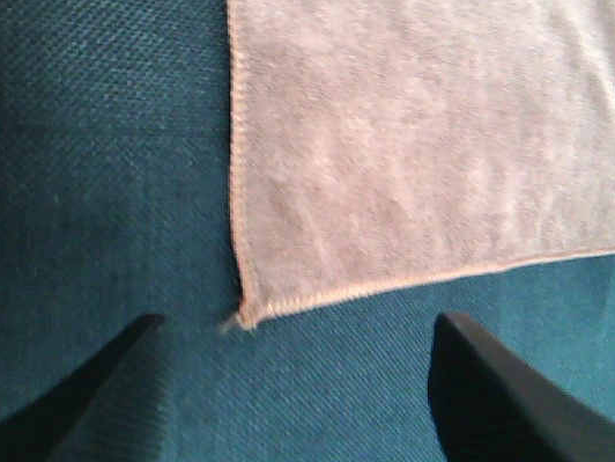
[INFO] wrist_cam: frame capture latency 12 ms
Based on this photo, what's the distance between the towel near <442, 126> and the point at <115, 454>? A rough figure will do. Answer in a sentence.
I'd say 0.19 m.
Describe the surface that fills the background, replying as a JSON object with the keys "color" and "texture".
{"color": "dark blue-green", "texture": "woven fabric"}
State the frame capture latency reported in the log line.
12 ms
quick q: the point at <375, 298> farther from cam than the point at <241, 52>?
Yes.
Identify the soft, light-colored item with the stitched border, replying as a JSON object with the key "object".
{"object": "cloth"}
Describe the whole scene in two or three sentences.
A pinkish-beige cloth with stitched edges lies on a dark blue-green woven surface, with one corner pointing toward the bottom of the photo. Two dark, blurry gripper fingers reach in from the bottom left and bottom right. Nothing is held between them.
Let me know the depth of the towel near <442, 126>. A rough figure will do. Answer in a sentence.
That's 0.24 m.
